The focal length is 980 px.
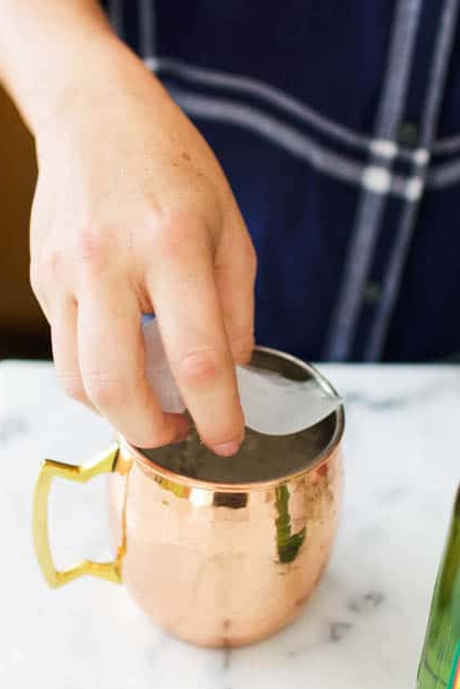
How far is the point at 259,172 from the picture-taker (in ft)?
2.61

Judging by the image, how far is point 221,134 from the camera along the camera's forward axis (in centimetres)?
79

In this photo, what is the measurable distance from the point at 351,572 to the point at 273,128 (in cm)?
37

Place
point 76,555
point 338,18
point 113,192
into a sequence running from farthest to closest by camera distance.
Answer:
point 338,18 > point 76,555 > point 113,192

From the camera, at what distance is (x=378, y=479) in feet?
2.09

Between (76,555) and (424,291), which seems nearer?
(76,555)

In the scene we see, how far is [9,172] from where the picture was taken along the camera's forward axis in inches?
56.8

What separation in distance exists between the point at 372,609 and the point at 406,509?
0.08m

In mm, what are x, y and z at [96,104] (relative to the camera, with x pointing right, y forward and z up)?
(-69, 504, 124)

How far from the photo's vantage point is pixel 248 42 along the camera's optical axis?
0.75m

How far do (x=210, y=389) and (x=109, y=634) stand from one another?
189 mm

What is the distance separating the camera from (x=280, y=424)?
1.64 ft

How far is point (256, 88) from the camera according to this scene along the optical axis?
0.77 metres

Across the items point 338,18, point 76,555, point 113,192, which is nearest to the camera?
point 113,192

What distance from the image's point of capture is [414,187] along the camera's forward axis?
768mm

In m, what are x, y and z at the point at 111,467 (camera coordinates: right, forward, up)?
(-0.06, 0.49, -0.06)

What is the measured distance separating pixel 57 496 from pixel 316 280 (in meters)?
0.32

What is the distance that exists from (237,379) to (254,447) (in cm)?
4

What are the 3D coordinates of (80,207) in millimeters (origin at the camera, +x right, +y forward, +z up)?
(-70, 458, 64)

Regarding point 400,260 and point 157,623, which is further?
point 400,260

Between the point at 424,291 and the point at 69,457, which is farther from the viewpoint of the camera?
the point at 424,291

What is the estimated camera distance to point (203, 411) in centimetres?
43

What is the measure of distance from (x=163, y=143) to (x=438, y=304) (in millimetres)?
455
